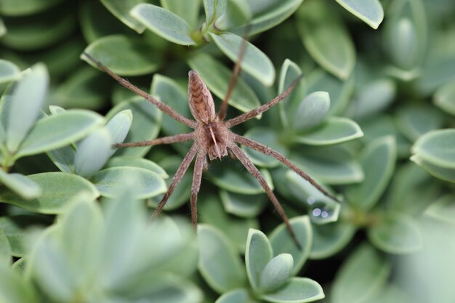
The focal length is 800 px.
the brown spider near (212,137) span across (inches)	1
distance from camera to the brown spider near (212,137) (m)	0.13
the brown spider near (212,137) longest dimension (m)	0.05
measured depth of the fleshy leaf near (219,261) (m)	0.10
